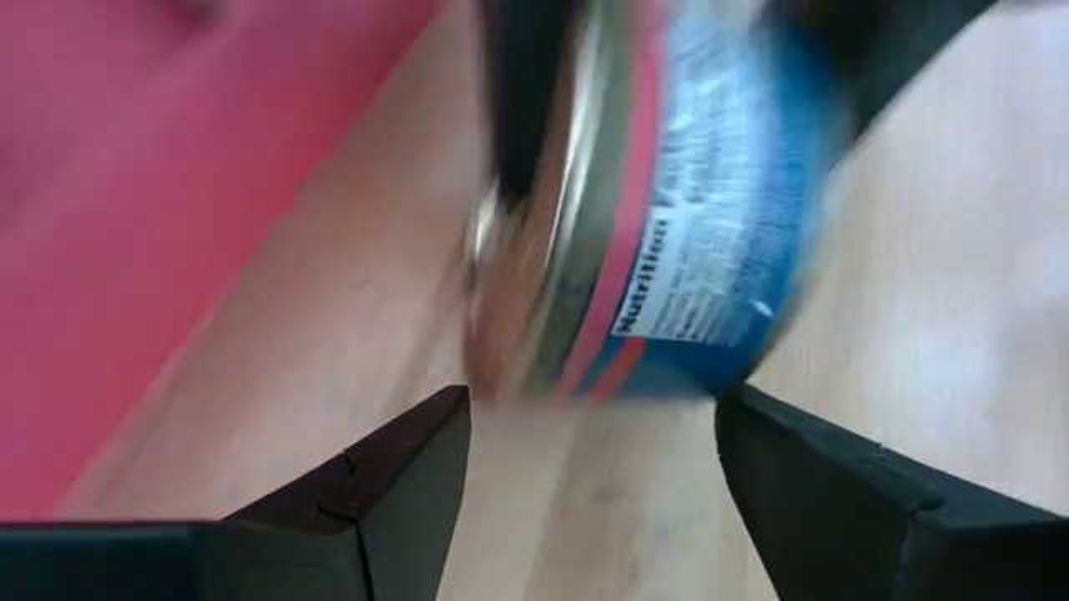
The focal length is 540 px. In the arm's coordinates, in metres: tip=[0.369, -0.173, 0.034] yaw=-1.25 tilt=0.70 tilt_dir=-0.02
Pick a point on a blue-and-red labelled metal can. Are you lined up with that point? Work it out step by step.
Blue-and-red labelled metal can: at (668, 219)
Going straight down, the gripper lands at: (589, 400)
Offset right in the image ≈ -0.003 m
Offset up in the image ≈ 0.021 m
Image right, in the arm's axes = (cos(yaw), sin(yaw)) = (cos(-1.25), sin(-1.25)) = (0.315, -0.949)
Image up, in the arm's axes = (-sin(yaw), cos(yaw)) = (0.949, 0.315)
Move = offset right × image right + offset up × image up = -0.003 × (0.315, -0.949) + 0.021 × (0.949, 0.315) = (0.019, 0.009) m
Target = tip + move = (0.369, -0.173) + (0.019, 0.009) = (0.388, -0.164) m
Length of the move = √(0.019² + 0.009²) = 0.021 m
Lined up (within 0.02 m)? 0.021 ≥ 0.02, so no
